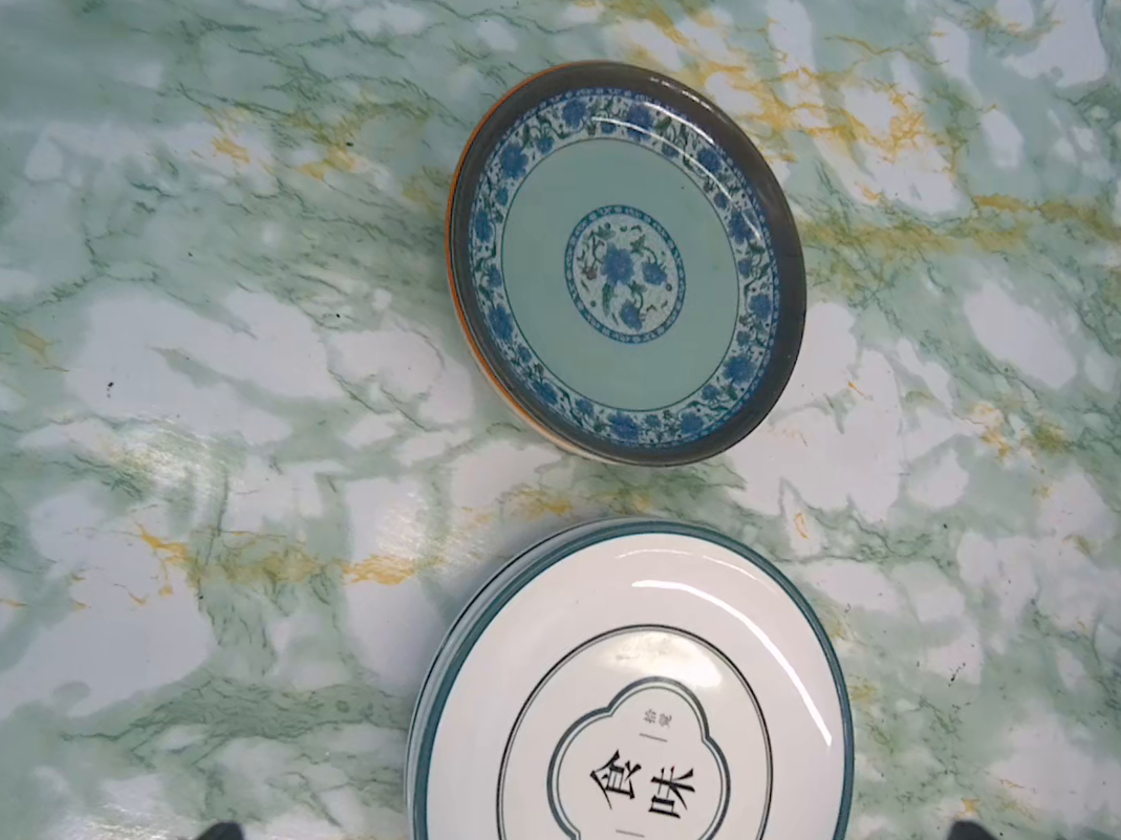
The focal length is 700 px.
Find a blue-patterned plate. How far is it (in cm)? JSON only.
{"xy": [626, 261], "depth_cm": 28.9}
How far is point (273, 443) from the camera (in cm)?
26.7
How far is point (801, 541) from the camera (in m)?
0.34
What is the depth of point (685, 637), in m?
0.30
